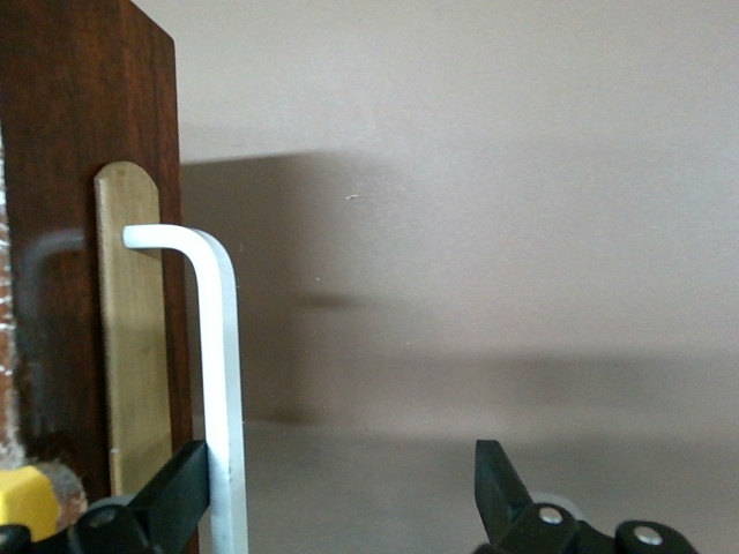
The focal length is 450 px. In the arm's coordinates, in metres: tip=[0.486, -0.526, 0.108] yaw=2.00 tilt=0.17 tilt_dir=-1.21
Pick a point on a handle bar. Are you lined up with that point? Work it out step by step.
Handle bar: pixel (221, 382)
Where the gripper would land: (388, 366)
Gap right in the picture ~ -0.034 m
Gap up in the picture ~ 0.032 m, after correcting for the viewing angle (in raw pixels, the point is below the landing spot)
Picture right, in the arm's axes = (cos(yaw), sin(yaw)) = (cos(2.00), sin(2.00)) = (-0.416, 0.909)
Picture up, in the arm's axes = (-sin(yaw), cos(yaw)) = (-0.909, -0.416)
Move = gap right * picture right + gap up * picture up = -0.034 * (-0.416, 0.909) + 0.032 * (-0.909, -0.416) = (-0.015, -0.044) m
Target = tip + move = (0.486, -0.526) + (-0.015, -0.044) = (0.471, -0.570) m
Length of the move = sqrt((-0.015)**2 + (-0.044)**2) = 0.046 m
Lined up (within 0.02 m)? 0.046 >= 0.02, so no
